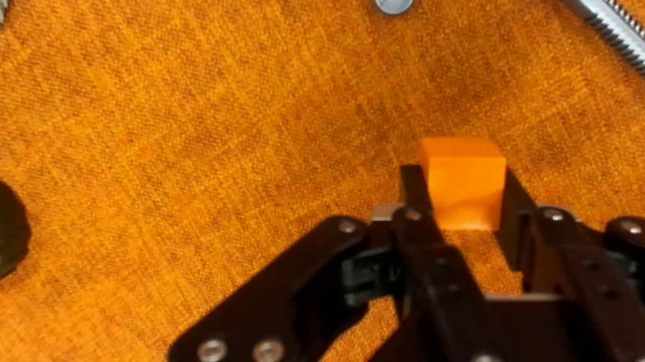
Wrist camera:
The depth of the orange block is 15 cm.
